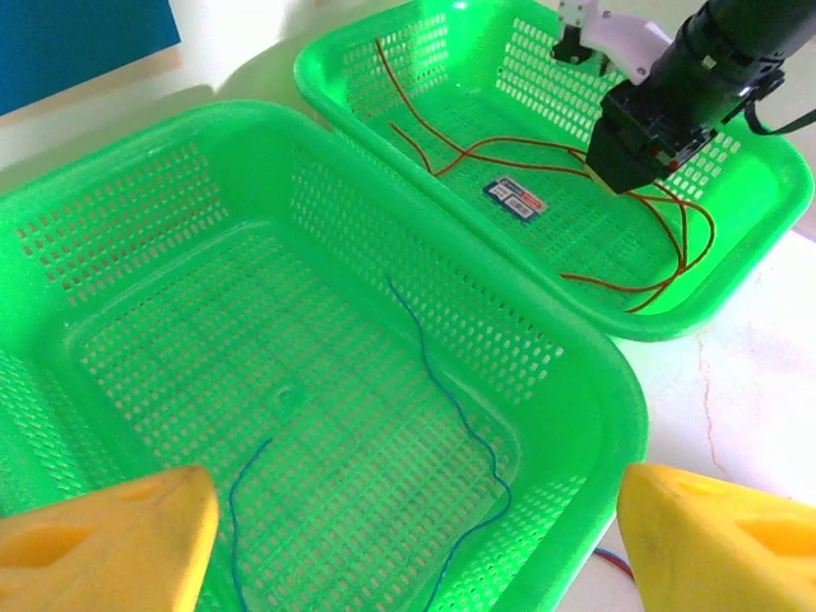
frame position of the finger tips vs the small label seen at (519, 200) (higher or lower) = lower
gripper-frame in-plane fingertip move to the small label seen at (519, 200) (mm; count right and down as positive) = 98, 41
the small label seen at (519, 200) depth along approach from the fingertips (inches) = 15.4
